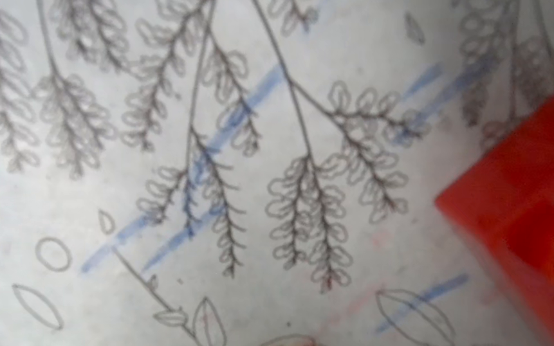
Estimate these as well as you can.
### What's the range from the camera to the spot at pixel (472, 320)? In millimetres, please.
87

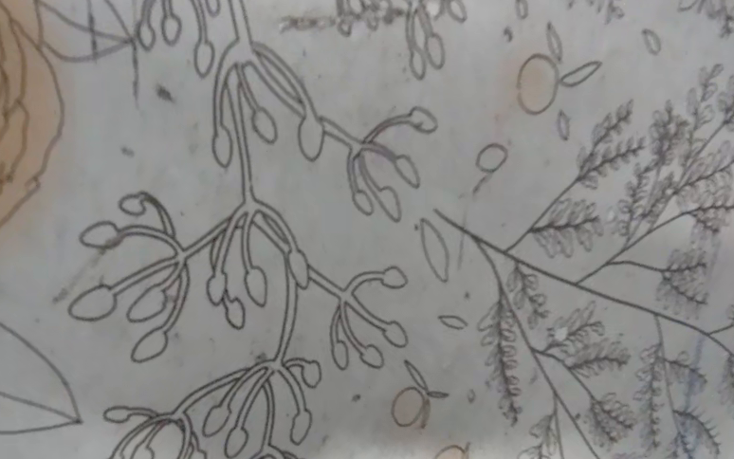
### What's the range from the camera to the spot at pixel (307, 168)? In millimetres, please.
94

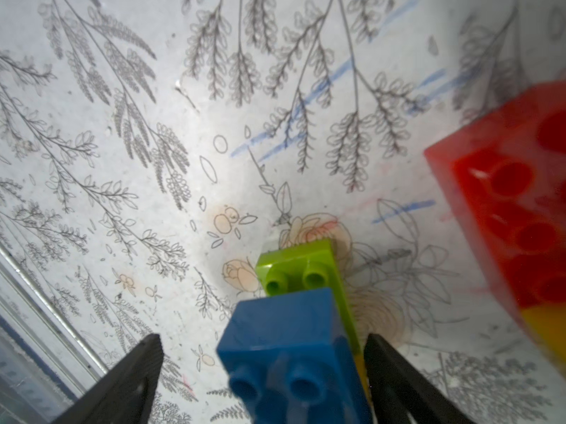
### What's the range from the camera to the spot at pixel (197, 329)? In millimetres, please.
131

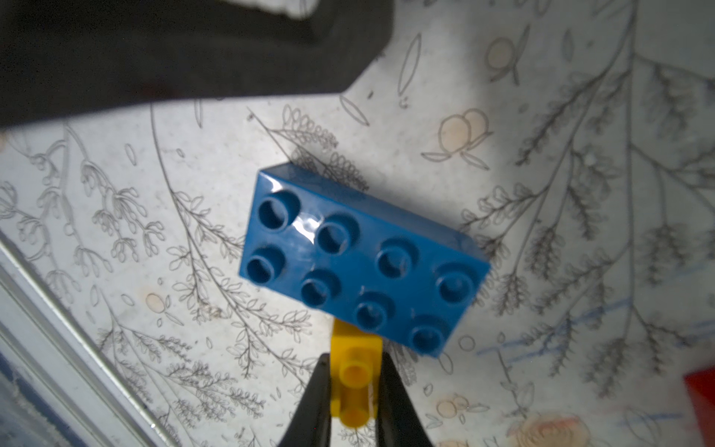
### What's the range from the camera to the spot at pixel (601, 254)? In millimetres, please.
76

